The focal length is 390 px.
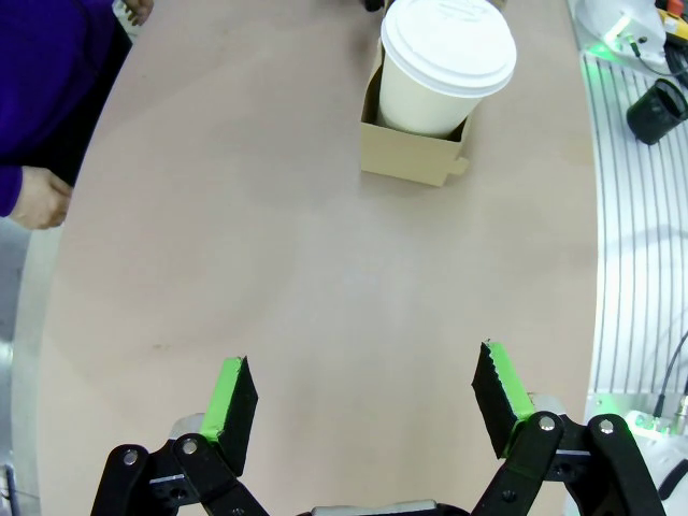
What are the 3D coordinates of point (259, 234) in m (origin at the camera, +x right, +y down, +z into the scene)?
(-0.082, -0.028, 0.374)

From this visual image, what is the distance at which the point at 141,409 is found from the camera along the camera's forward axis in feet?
1.13

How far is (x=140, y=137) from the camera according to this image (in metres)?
0.41

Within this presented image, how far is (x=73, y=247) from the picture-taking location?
38.3cm

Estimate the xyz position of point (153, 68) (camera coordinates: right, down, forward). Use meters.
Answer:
(-0.251, -0.257, 0.426)

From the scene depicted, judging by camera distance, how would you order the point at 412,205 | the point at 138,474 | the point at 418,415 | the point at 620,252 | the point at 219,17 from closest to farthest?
the point at 138,474 < the point at 418,415 < the point at 412,205 < the point at 219,17 < the point at 620,252

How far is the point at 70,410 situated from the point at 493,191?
0.52m

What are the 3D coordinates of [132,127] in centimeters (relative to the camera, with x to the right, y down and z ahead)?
(-25.8, -16.7, 40.9)

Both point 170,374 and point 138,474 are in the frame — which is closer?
point 138,474

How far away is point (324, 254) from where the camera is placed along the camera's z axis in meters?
0.37

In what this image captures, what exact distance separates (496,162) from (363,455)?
0.32m

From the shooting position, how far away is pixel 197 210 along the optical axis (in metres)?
0.38

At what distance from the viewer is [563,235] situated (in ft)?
1.17

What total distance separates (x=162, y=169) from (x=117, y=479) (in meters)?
0.39

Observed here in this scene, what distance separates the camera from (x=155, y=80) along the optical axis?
0.42m

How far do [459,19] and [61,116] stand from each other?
20.99 inches

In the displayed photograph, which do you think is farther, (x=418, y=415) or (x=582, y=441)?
(x=418, y=415)

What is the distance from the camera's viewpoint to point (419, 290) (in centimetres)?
35.5

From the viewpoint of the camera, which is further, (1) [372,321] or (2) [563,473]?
(1) [372,321]

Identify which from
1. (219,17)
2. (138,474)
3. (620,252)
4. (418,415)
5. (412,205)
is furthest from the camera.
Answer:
(620,252)

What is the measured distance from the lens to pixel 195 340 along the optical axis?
0.36 metres

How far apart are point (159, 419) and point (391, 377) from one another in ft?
0.78

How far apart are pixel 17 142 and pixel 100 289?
0.863 ft
